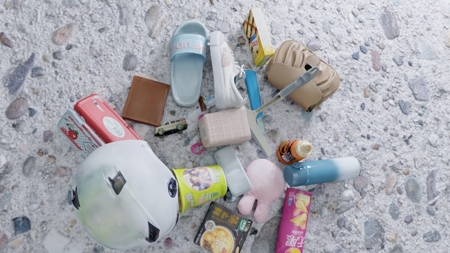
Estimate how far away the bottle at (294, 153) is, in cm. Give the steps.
Endpoints: (277, 156), (311, 144)
True span ≈ 9.4 cm
Apparent span = √((311 - 277)² + (156 - 144)²) = 36 px
Focal length ≈ 320 px
Distance from the camera = focal length × true span / apparent span = 320 × 9.4 / 36 = 83.6 cm
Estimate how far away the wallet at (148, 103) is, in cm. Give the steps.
Endpoints: (152, 79), (140, 122)
True span ≈ 11.8 cm
Apparent span = √((152 - 140)² + (122 - 79)²) = 45 px
Distance from the camera = focal length × true span / apparent span = 320 × 11.8 / 45 = 83.9 cm
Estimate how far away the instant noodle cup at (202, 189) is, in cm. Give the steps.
Endpoints: (178, 191), (226, 181)
True span ≈ 12.3 cm
Apparent span = √((226 - 178)² + (191 - 181)²) = 49 px
Distance from the camera = focal length × true span / apparent span = 320 × 12.3 / 49 = 80.3 cm
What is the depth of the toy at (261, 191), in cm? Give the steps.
Endpoints: (269, 160), (243, 214)
True span ≈ 16.0 cm
Apparent span = √((269 - 243)² + (214 - 160)²) = 60 px
Distance from the camera = focal length × true span / apparent span = 320 × 16.0 / 60 = 85.3 cm
